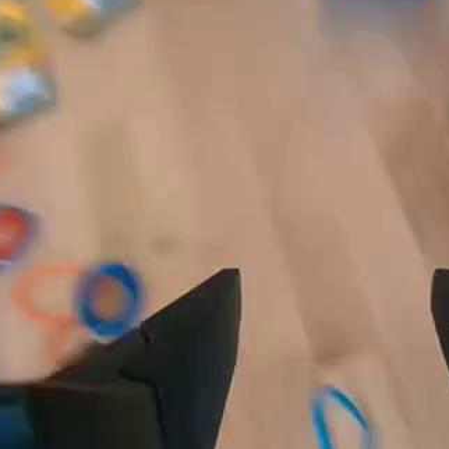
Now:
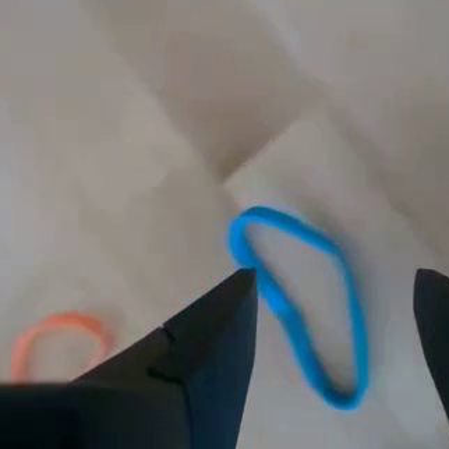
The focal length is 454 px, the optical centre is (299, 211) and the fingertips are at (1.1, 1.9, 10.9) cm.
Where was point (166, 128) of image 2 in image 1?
[296, 326]
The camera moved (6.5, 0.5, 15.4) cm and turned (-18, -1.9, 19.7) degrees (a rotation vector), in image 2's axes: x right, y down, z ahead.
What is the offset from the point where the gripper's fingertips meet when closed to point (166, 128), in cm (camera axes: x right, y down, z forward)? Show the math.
Same point in image 1: (296, 326)
Lens distortion: small
With the camera's turn undone = (296, 326) rotated by (18, 1.9, -19.7) degrees = (325, 176)
Shift in x = 325 - 166 = 159 px
Pixels from centre = 325 - 299 = 26 px
Depth = (focal length * move right - pixels from centre * move ahead) / shift = (454 * 6.5 - 26 * 15.4) / 159 = (2951 - 400.4) / 159 = 2550.6 / 159 = 16.0 cm
Right of the camera = (x - centre x) * depth / focal length = (166 - 299) * 16.0 / 454 = -4.7 cm
Down from the camera = (y - centre y) * depth / focal length = (128 - 211) * 16.0 / 454 = -2.9 cm
From the fingertips = (right, down, depth) - fingertips = (-4.7, -2.9, 16.0) - (1.1, 1.9, 10.9) = (-5.8, -4.8, 5.1) cm
Between the fingers? no
